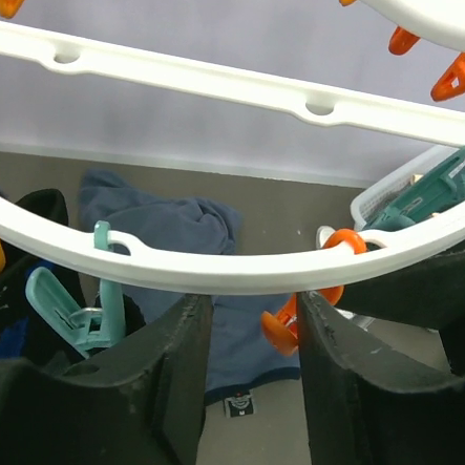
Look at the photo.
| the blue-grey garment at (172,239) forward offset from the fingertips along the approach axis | 10 inches. |
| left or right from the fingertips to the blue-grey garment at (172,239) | Left. |
